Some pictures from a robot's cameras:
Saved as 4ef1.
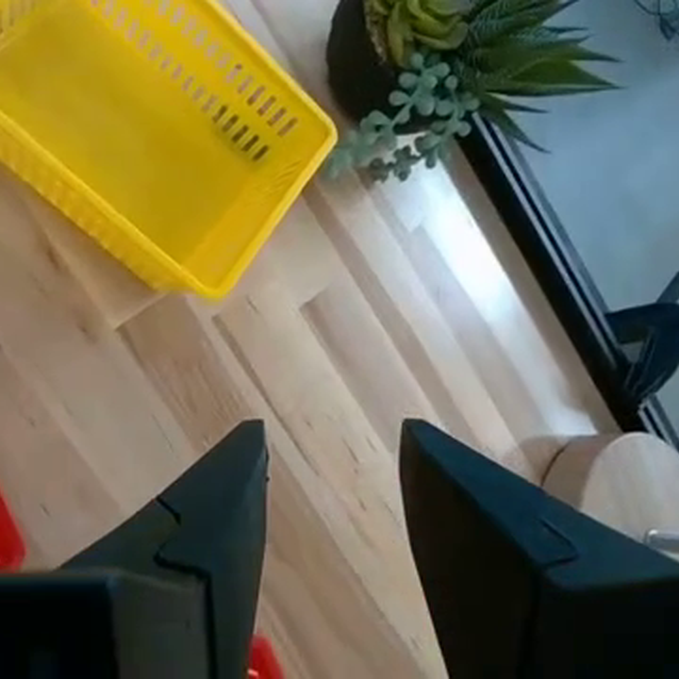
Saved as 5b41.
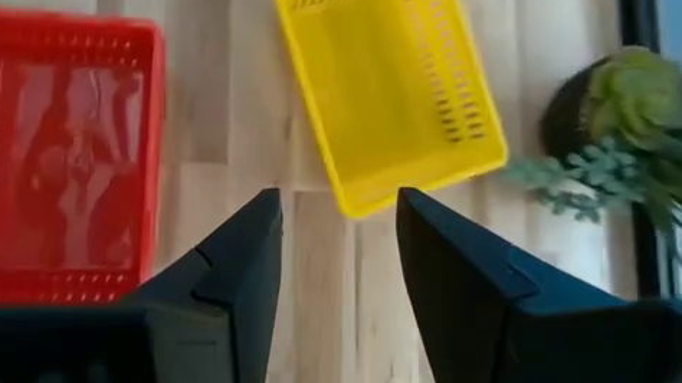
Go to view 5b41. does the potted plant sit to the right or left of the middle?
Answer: Right.
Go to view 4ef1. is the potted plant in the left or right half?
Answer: Right.
